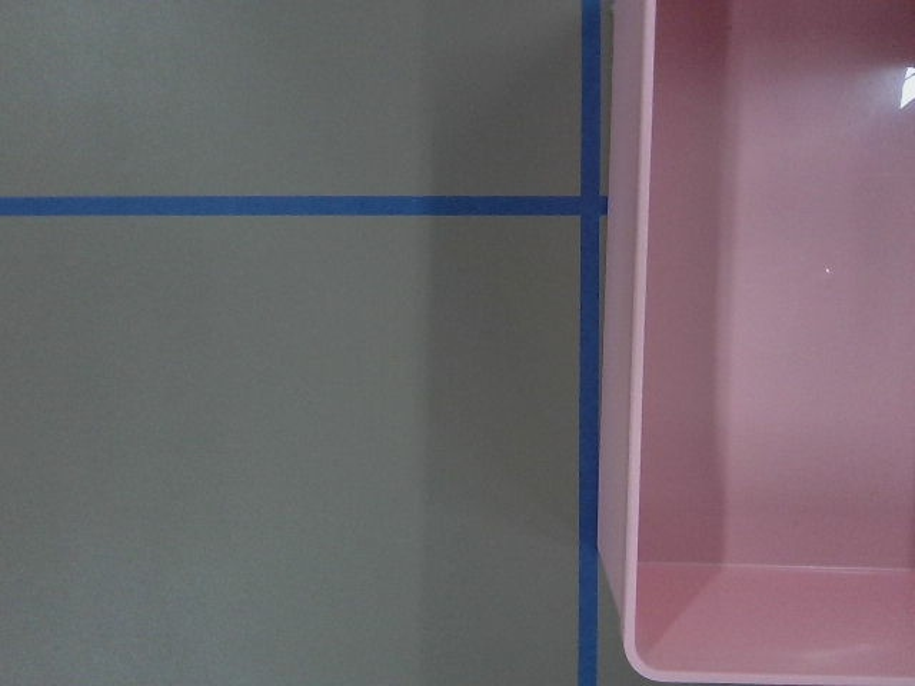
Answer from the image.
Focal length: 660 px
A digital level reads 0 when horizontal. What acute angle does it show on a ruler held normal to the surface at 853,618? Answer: 4°
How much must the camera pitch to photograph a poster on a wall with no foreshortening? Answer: 88°
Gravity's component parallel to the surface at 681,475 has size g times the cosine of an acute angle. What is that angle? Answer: 90°
